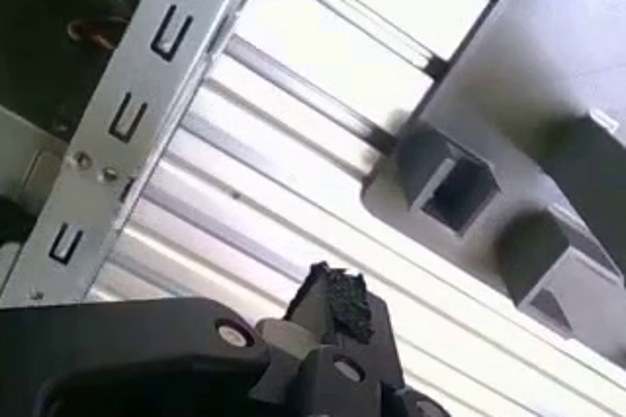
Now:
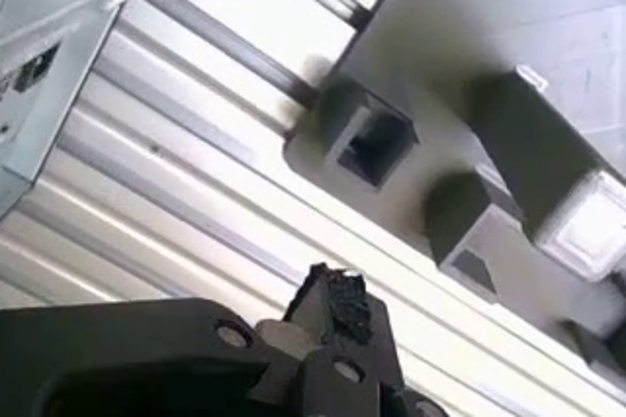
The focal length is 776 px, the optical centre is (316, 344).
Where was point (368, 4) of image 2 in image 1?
[445, 55]
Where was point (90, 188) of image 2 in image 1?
[174, 235]
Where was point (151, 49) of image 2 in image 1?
[237, 104]
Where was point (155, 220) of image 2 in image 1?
[236, 263]
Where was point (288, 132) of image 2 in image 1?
[366, 177]
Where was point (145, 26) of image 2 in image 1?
[232, 83]
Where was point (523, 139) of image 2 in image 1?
[608, 190]
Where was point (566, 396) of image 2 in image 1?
out of view
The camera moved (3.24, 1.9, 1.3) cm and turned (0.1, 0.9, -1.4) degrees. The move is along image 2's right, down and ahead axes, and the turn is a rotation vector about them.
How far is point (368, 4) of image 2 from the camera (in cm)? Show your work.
In image 1: (445, 55)
Lens distortion: small
With the camera's turn undone = (445, 55) rotated by (-0.1, -0.9, 1.4) degrees = (439, 60)
Disparity in x = 439 - 368 = 71 px
Pixels from centre = 439 - 316 = 123 px
Depth = (focal length * move right - pixels from centre * move ahead) / disparity = (776 * 3.24 - 123 * 1.3) / 71 = (2514.24 - 159.9) / 71 = 2354.34 / 71 = 33.2 cm
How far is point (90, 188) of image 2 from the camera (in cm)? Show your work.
In image 1: (174, 235)
Lens distortion: small
With the camera's turn undone = (174, 235) rotated by (-0.1, -0.9, 1.4) degrees = (164, 232)
Disparity in x = 164 - 90 = 74 px
Pixels from centre = 164 - 316 = -152 px
Depth = (focal length * move right - pixels from centre * move ahead) / disparity = (776 * 3.24 - (-152) * 1.3) / 74 = (2514.24 - (-197.6)) / 74 = 2711.84 / 74 = 36.6 cm
